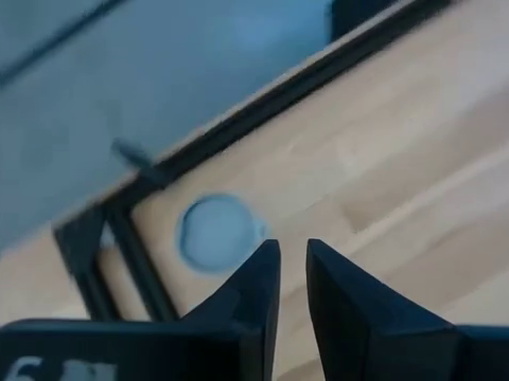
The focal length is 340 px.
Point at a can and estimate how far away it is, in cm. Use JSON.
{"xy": [214, 232], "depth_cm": 26.2}
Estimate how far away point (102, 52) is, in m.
1.442
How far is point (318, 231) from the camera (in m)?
0.329
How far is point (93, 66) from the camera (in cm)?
143.5
